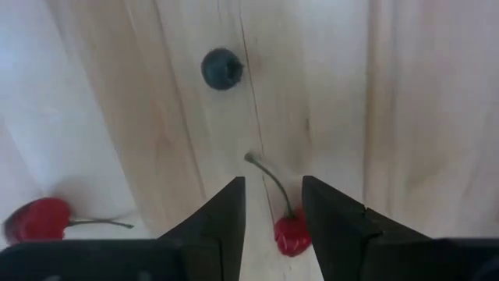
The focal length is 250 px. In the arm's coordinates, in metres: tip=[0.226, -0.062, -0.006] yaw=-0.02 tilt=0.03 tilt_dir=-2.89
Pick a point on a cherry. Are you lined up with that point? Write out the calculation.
Cherry: at (291, 232)
Where the gripper would land: (273, 173)
Error right in the picture ≈ 0.008 m
Error up in the picture ≈ -0.025 m
Picture right, in the arm's axes = (cos(yaw), sin(yaw)) = (cos(-0.02), sin(-0.02)) = (1.000, -0.020)
Picture up, in the arm's axes = (-sin(yaw), cos(yaw)) = (0.020, 1.000)
Move = error right * picture right + error up * picture up = 0.008 * (1.000, -0.020) + (-0.025) * (0.020, 1.000) = (0.007, -0.025) m
New position = tip + move = (0.226, -0.062) + (0.007, -0.025) = (0.233, -0.087) m
Distance to move = sqrt(0.007^2 + (-0.025)^2) = 0.026 m
Lined up (within 0.02 m)? 0.026 >= 0.02, so no
